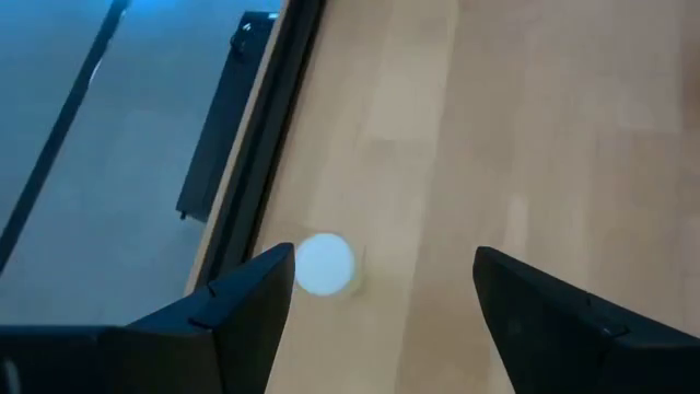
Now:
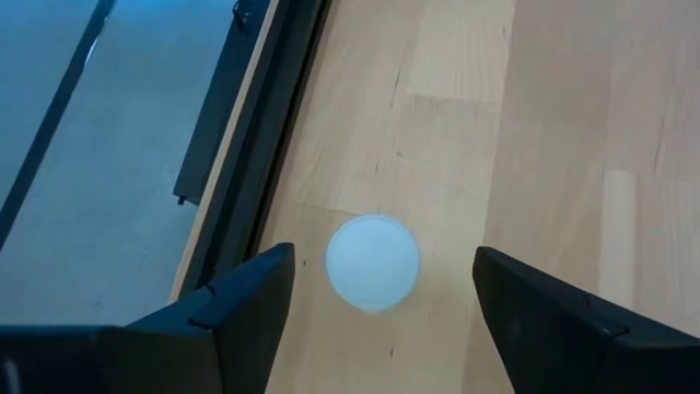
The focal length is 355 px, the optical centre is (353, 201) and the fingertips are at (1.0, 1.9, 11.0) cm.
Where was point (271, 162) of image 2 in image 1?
[262, 188]
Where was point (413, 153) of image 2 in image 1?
[369, 184]
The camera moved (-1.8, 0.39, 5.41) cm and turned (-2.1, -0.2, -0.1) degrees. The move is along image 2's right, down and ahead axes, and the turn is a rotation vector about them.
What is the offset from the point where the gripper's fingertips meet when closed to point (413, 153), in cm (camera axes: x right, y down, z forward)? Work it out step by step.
In image 1: (369, 184)
Lens distortion: small
Corrected for the turn = (369, 184) rotated by (2.1, 0.2, 0.1) degrees = (370, 171)
Disparity in x = 370 − 413 = -43 px
Pixels from centre = 370 − 353 = 17 px
Depth = (focal length × move right − pixels from centre × move ahead) ÷ disparity = (355 × (-1.8) − 17 × 5.41) ÷ (-43) = (-639 − 91.97) ÷ (-43) = -730.97 ÷ (-43) = 17.0 cm
Right of the camera = (x − centre x) × depth ÷ focal length = (413 − 353) × 17.0 ÷ 355 = 2.9 cm
Down from the camera = (y − centre y) × depth ÷ focal length = (153 − 201) × 17.0 ÷ 355 = -2.3 cm
Offset = (right, down, depth) − fingertips = (2.9, -2.3, 17.0) − (1.0, 1.9, 11.0) = (1.9, -4.2, 6.0) cm
Between the fingers? no
